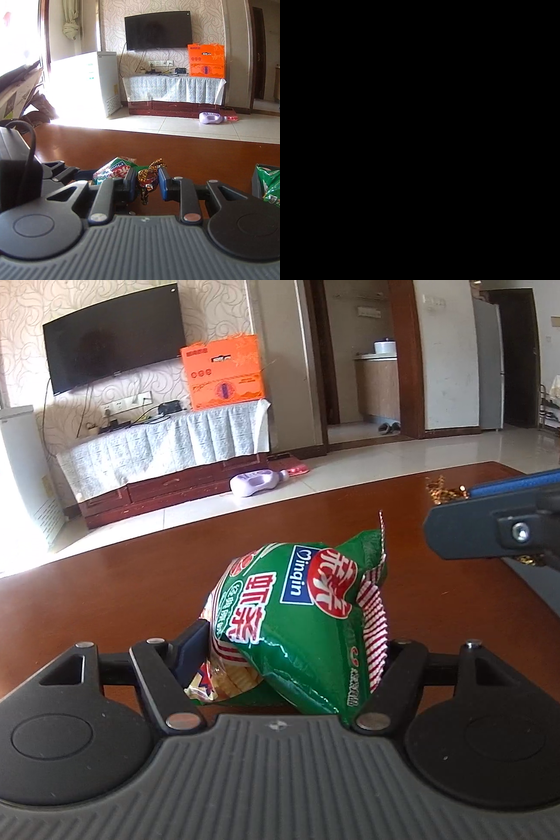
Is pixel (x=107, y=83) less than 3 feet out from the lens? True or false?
false

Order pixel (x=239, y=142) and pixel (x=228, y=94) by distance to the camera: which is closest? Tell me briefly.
Pixel (x=239, y=142) is in front.

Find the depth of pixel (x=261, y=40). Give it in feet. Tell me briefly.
7.1 feet.

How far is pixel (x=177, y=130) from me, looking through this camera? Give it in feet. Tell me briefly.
About 5.3 feet.

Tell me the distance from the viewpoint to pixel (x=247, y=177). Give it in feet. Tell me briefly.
About 1.0 feet from the camera.

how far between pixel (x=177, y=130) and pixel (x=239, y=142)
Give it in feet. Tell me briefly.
Approximately 3.9 feet.

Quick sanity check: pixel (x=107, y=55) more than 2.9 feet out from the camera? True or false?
true

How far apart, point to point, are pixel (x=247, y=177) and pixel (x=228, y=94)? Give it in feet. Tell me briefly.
They're about 6.8 feet apart.

